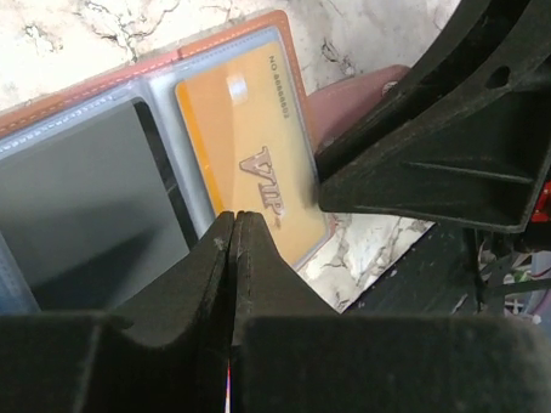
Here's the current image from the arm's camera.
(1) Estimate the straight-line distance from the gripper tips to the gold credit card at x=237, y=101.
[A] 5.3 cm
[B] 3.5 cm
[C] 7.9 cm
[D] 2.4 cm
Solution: A
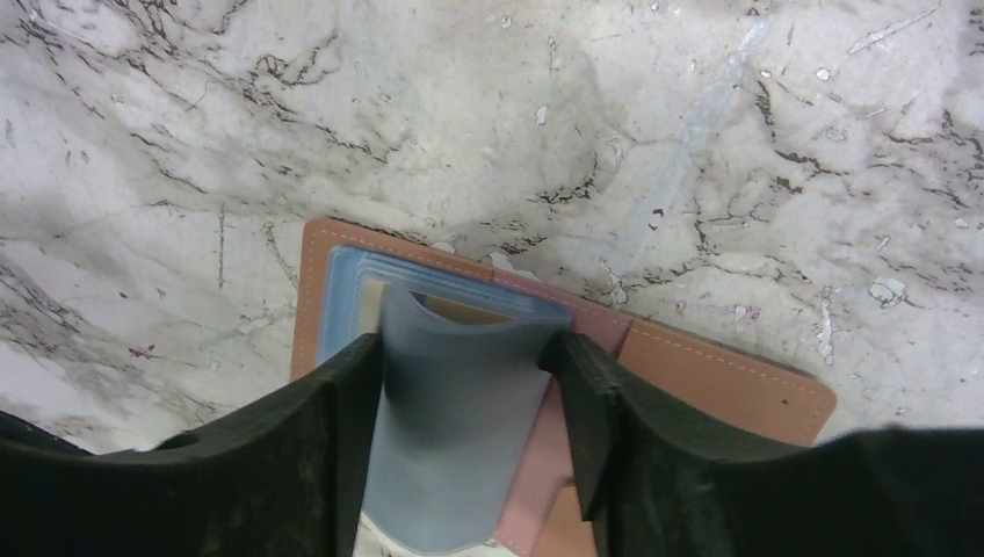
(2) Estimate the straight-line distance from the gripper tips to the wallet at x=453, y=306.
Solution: 1.4 cm
